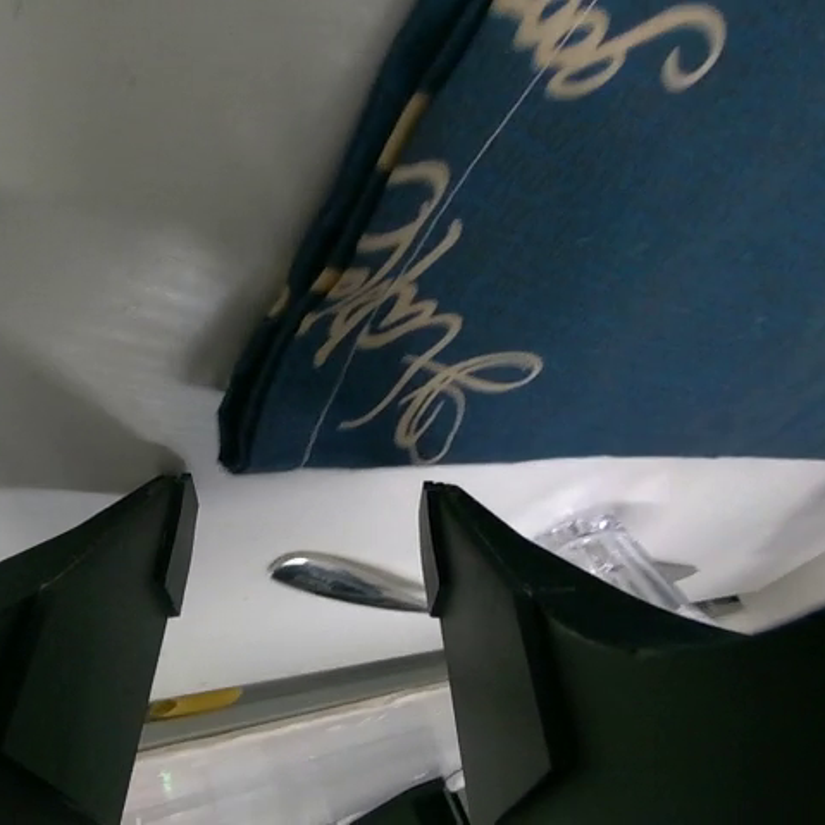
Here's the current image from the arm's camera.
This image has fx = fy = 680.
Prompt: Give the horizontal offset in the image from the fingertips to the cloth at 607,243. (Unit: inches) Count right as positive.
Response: 2.4

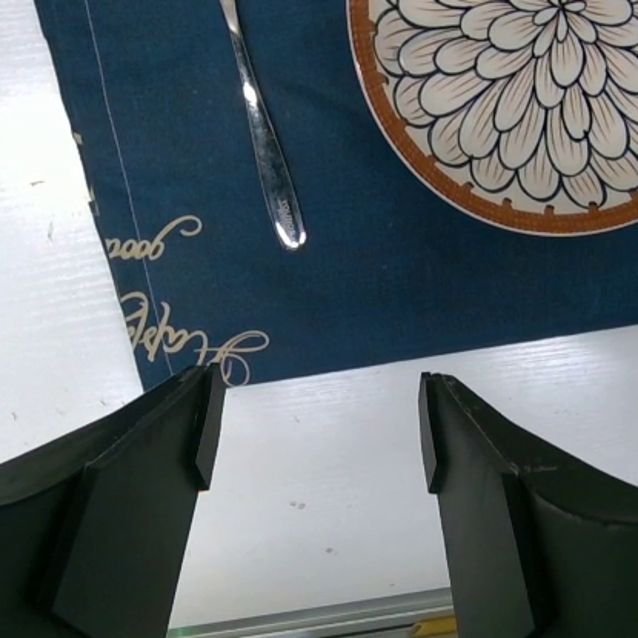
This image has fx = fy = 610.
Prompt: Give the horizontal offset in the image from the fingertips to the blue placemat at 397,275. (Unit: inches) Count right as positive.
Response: 1.4

